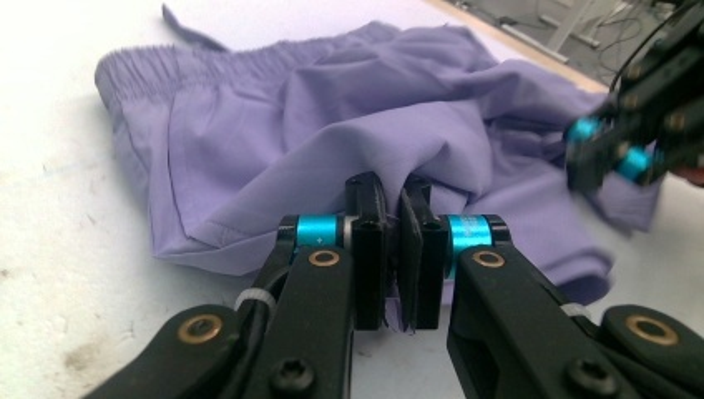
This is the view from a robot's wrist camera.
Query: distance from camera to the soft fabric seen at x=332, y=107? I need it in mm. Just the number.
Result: 205
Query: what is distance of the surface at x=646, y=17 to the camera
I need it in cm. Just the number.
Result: 269.1
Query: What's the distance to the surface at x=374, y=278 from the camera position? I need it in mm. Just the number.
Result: 86
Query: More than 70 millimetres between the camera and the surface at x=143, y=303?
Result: Yep.
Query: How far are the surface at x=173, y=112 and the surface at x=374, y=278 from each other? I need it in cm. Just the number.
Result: 14.9
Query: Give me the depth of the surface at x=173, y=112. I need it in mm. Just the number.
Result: 181
